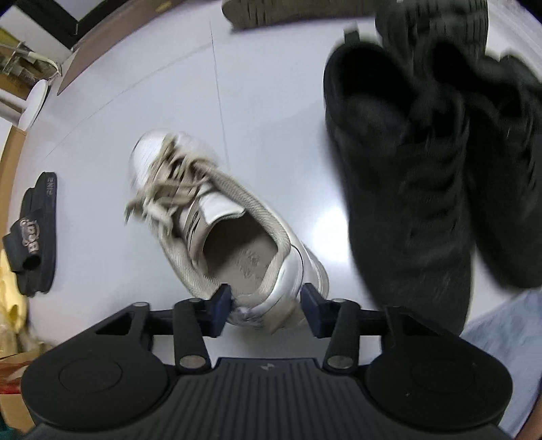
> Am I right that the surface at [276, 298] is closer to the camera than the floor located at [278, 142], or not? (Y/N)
Y
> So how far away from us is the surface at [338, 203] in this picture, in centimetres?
I'd estimate 26.5 centimetres.
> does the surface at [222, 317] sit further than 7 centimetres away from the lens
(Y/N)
Y
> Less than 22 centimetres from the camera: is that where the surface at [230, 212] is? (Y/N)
Y
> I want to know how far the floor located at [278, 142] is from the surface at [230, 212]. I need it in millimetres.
Best guess: 178 millimetres.
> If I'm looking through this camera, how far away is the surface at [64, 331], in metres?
About 0.334 metres from the camera.
